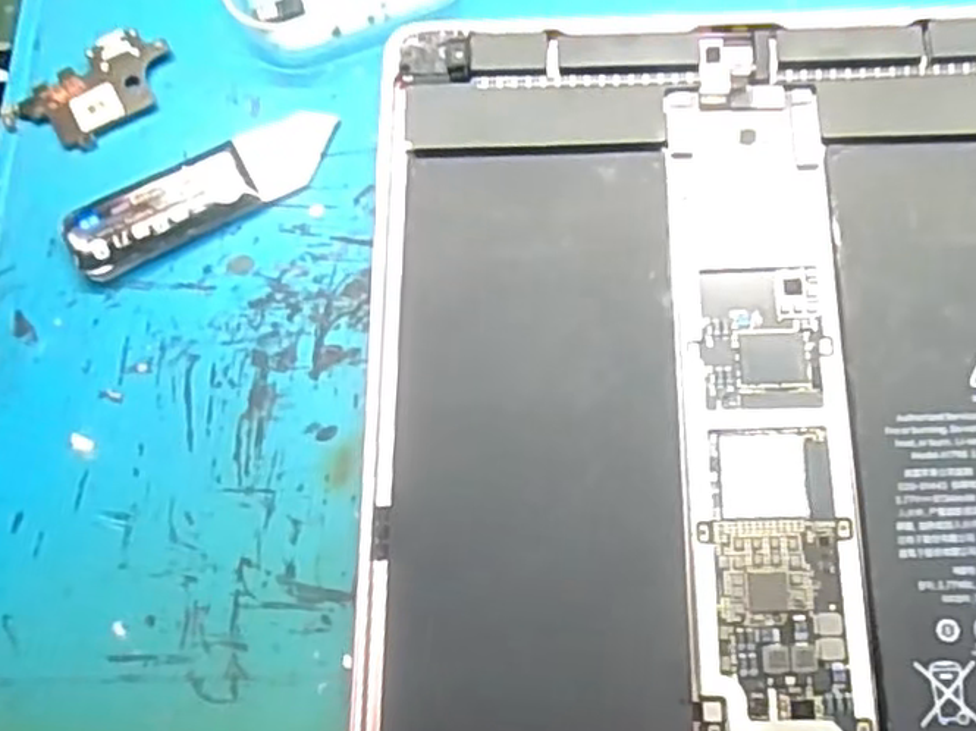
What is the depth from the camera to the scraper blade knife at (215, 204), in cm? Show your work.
Edges: (70, 256), (338, 126)
True span across the view ≈ 7.1 cm
Span in pixels = sqrt((338 - 70)^2 + (256 - 126)^2) = 298 px
Focal length ≈ 900 px
Distance = focal length * true span / span in pixels = 900 * 7.1 / 298 = 21.4 cm
